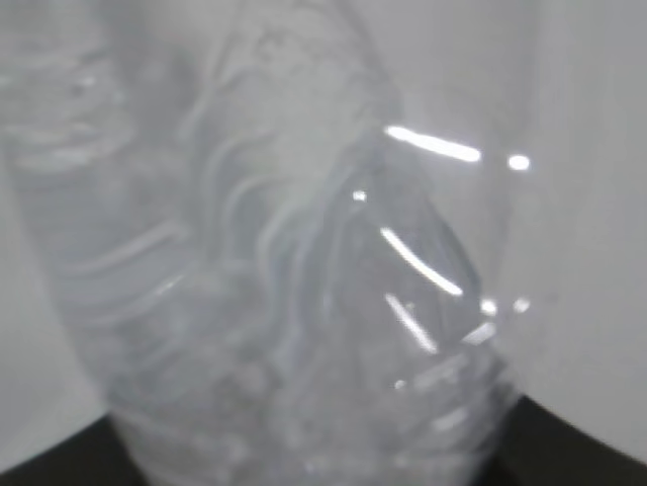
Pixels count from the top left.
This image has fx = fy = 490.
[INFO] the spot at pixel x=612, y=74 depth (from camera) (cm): 35.0
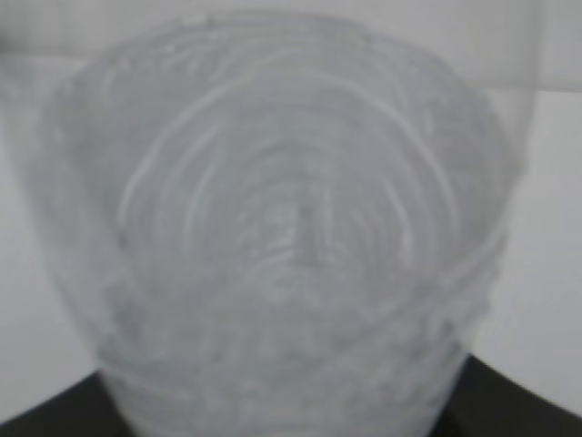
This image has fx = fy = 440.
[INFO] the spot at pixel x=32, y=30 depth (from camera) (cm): 41.4
